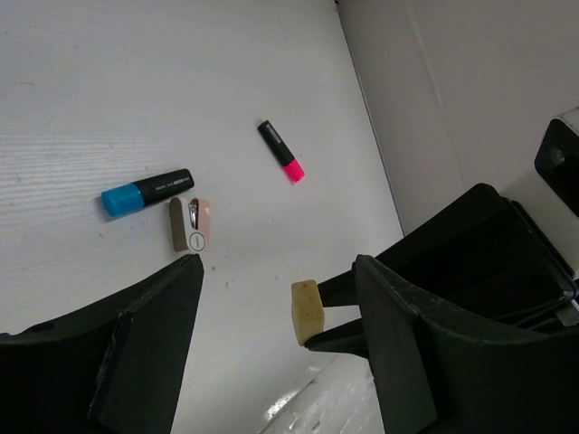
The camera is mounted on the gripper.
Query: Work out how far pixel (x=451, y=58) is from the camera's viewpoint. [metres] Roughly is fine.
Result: 0.79
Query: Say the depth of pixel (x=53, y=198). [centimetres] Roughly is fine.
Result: 31
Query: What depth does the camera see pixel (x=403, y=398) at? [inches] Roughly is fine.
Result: 3
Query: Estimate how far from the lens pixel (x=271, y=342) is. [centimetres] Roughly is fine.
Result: 47
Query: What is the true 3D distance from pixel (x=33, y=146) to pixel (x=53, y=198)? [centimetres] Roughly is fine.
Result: 5
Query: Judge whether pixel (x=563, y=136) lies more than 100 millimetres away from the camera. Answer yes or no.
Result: Yes
